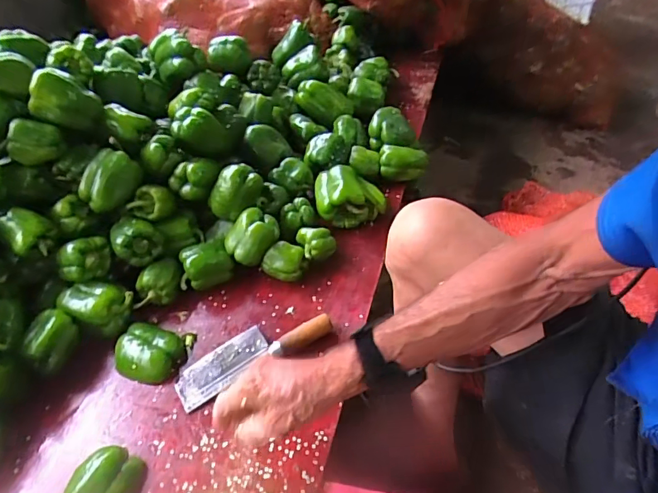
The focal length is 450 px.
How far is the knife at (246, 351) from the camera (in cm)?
61.5
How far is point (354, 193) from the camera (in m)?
0.754
